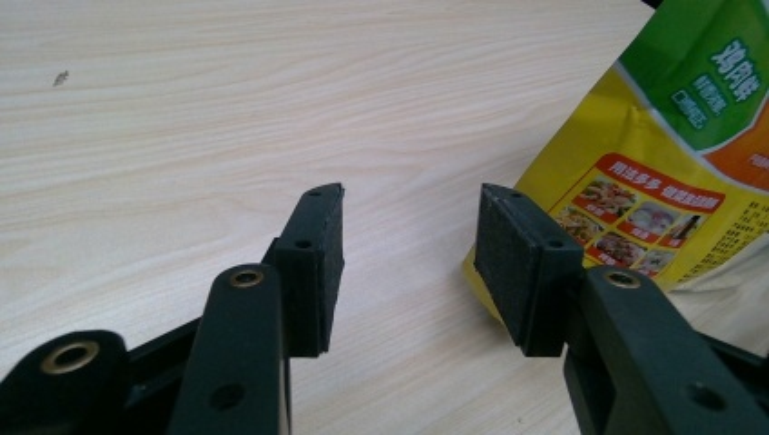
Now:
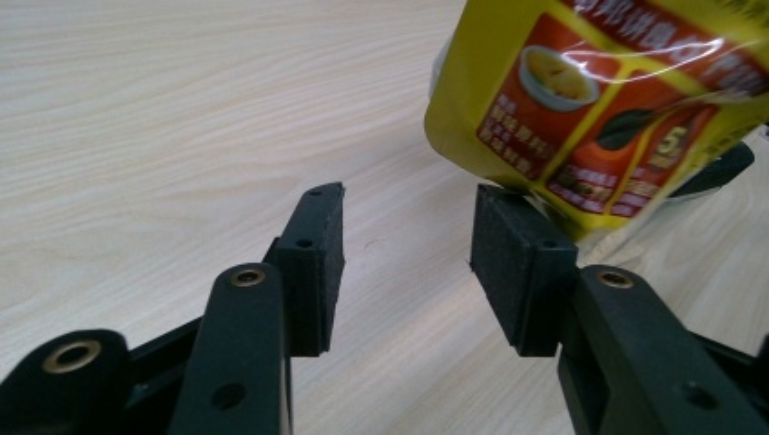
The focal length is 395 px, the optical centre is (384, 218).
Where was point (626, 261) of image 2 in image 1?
[721, 289]
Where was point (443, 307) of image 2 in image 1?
hidden
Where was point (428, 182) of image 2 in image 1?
hidden
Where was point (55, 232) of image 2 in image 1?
[240, 187]
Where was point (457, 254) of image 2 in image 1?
hidden
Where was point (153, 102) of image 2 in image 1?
[305, 85]
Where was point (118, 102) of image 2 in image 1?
[279, 83]
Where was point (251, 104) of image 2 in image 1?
[383, 95]
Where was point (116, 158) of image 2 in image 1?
[280, 132]
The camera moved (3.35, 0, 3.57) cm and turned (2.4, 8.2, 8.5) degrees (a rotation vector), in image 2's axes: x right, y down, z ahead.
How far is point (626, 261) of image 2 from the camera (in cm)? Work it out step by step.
Same point in image 1: (721, 289)
Lens distortion: small
With the camera's turn undone = (721, 289) rotated by (-2.4, -8.2, -8.5) degrees = (642, 256)
Shift in x = 642 - 626 = 16 px
Pixels from centre = 642 - 384 = 258 px
Depth = (focal length * move right - pixels from centre * move ahead) / shift = (395 * 3.35 - 258 * 3.57) / 16 = (1323.25 - 921.06) / 16 = 402.19 / 16 = 25.1 cm
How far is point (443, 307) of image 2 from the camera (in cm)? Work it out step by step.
Same point in image 1: hidden, so can't triangulate
Depth by eye: about 19.3 cm
